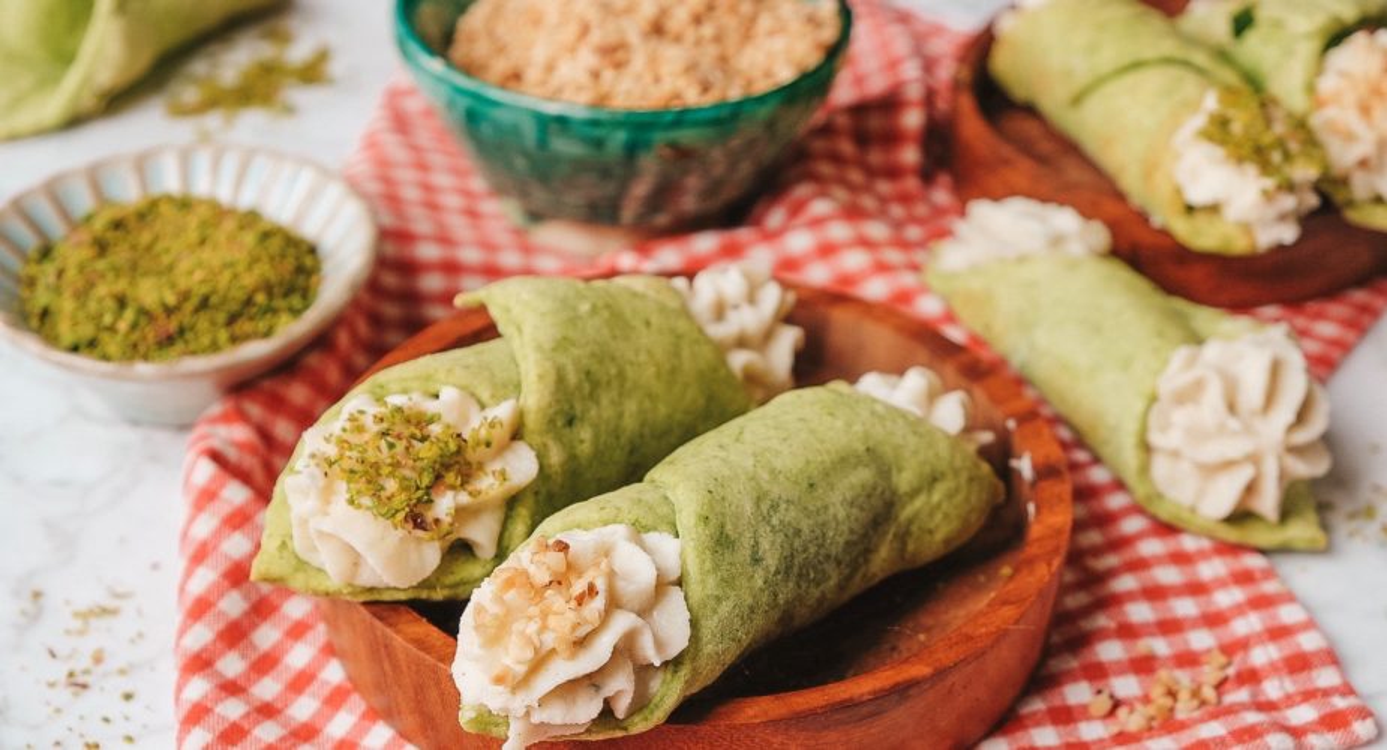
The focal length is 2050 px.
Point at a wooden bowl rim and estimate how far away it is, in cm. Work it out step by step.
Pixel: (948, 645)
Edges: (342, 603), (1068, 513)
Size in the image = √((1068 − 342)² + (603 − 513)²) = 732 px
Actual size ≈ 15.5 cm
Distance = focal length × actual size / size in the image = 2050 × 15.5 / 732 = 43.4 cm
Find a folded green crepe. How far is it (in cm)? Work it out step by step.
Pixel: (784, 527)
Edges: (461, 711), (951, 437)
Size in the image = √((951 − 461)² + (711 − 437)²) = 561 px
Actual size ≈ 11.7 cm
Distance = focal length × actual size / size in the image = 2050 × 11.7 / 561 = 42.8 cm
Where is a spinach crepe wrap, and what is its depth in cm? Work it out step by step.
Pixel: (527, 456)
Edges: (252, 569), (697, 326)
Size in the image = √((697 − 252)² + (569 − 326)²) = 507 px
Actual size ≈ 10.6 cm
Distance = focal length × actual size / size in the image = 2050 × 10.6 / 507 = 42.9 cm
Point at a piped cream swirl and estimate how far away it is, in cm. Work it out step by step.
Pixel: (437, 519)
Edges: (293, 534), (524, 444)
Size in the image = √((524 − 293)² + (534 − 444)²) = 248 px
Actual size ≈ 5.0 cm
Distance = focal length × actual size / size in the image = 2050 × 5.0 / 248 = 41.3 cm
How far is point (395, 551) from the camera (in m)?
0.407
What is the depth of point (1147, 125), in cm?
59.2
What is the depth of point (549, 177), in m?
0.560
